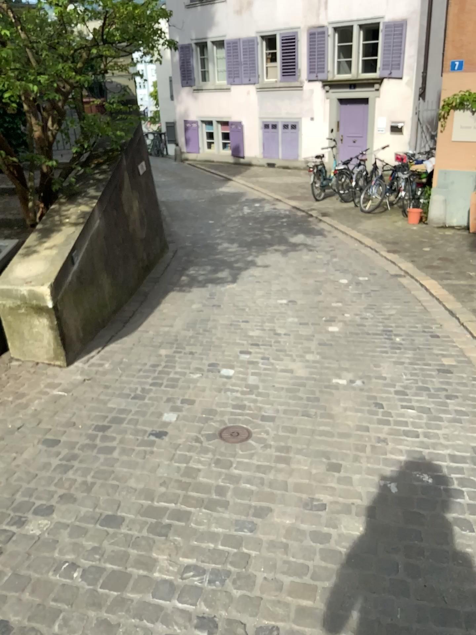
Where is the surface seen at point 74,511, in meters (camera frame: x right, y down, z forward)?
(-0.70, 0.87, 2.29)

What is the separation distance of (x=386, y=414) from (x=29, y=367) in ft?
7.96

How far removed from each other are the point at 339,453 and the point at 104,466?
3.88 feet

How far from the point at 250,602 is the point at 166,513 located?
0.59m

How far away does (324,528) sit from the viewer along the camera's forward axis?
218 cm

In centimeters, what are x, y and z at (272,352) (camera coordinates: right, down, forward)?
(28, 32, 408)

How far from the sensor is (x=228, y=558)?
79.8 inches

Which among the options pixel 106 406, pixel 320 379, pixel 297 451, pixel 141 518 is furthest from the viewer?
pixel 320 379

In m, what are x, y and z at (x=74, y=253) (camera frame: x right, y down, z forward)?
(-1.20, -0.43, 3.92)

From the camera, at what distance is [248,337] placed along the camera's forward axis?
14.4 feet

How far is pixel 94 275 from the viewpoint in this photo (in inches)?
176

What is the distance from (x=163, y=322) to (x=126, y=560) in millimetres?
2830

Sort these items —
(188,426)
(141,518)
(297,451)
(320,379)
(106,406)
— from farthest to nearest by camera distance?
(320,379) → (106,406) → (188,426) → (297,451) → (141,518)

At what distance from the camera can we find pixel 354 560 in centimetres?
201

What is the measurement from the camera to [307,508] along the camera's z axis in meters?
2.30

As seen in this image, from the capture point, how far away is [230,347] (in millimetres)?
4168

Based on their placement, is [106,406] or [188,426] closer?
[188,426]

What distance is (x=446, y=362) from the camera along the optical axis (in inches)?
154

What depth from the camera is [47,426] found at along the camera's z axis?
2.96 meters

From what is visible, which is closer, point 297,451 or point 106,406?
point 297,451

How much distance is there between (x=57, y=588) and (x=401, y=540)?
4.33ft

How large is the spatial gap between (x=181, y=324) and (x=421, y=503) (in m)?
2.75
